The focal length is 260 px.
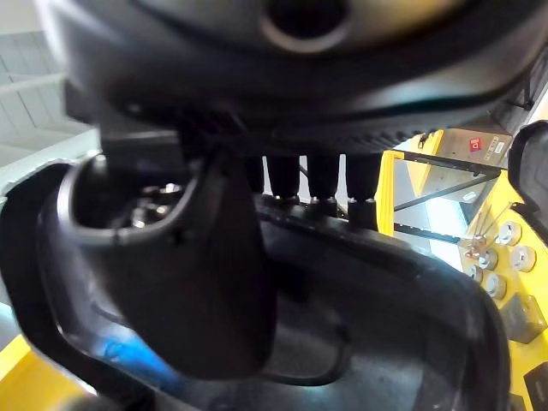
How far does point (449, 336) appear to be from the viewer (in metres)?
0.080

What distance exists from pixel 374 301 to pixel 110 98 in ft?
0.296

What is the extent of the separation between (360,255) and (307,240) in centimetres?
1.8

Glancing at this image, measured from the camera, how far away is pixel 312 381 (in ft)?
0.279

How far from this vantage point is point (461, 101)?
0.054 meters

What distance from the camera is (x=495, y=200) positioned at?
3.500ft

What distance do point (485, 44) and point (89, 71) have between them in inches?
2.82

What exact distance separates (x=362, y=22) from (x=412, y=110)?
2.1 cm

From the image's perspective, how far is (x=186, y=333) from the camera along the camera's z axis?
0.208 feet

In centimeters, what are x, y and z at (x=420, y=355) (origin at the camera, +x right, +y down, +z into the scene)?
(4.6, 4.7, 8.4)

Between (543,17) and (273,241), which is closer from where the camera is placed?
(543,17)

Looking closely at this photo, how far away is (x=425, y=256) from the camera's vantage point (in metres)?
0.084

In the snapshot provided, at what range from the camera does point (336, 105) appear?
0.170 ft

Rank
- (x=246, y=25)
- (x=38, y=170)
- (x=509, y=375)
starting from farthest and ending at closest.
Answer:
(x=38, y=170) → (x=509, y=375) → (x=246, y=25)

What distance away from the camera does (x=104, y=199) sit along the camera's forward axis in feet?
0.185

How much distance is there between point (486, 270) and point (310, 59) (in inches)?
49.70

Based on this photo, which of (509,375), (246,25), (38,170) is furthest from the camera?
(38,170)

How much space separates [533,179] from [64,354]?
1.930ft

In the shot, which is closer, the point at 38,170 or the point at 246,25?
the point at 246,25

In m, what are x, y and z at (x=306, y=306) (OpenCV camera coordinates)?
(0.009, 0.033, 0.088)

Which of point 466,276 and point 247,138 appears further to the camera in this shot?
point 466,276

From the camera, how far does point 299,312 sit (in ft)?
0.289

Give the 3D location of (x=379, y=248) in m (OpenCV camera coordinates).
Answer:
(0.032, 0.012, 0.083)
